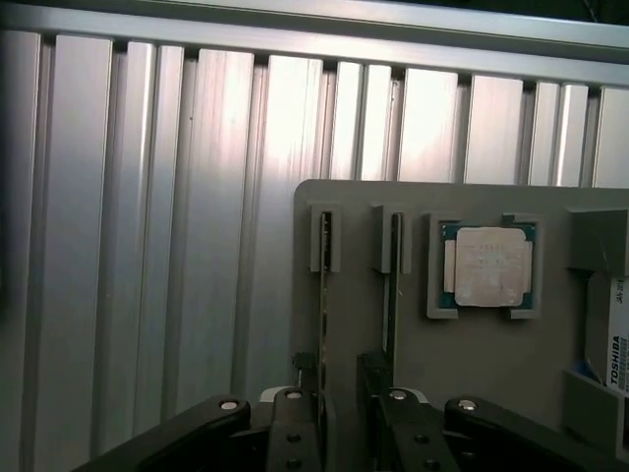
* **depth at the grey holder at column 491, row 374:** 223 mm
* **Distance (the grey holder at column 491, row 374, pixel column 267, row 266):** 144 mm
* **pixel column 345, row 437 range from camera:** 218 mm
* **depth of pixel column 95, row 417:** 223 mm
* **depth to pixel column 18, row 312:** 218 mm
